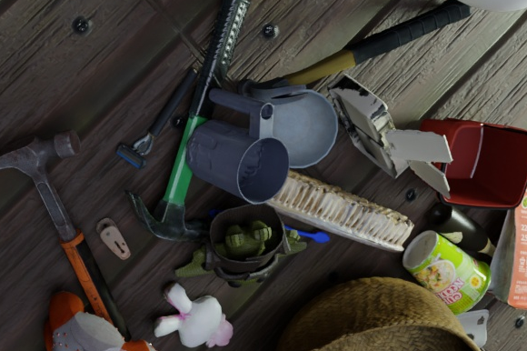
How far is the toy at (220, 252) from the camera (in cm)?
108.2
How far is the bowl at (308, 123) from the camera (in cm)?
111.2
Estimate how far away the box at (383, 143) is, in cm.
107.9
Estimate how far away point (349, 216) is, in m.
1.11
